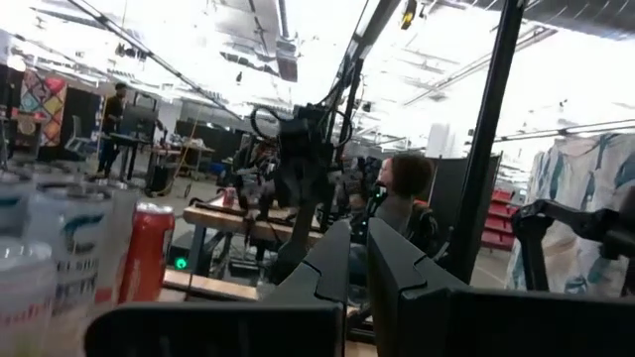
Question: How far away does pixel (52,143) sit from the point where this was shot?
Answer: about 4.84 metres

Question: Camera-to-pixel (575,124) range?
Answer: about 4.47 metres

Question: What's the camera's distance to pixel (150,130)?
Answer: about 5.17 metres

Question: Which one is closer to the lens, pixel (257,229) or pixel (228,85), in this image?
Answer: pixel (257,229)

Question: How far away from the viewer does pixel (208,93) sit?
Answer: about 5.41 metres

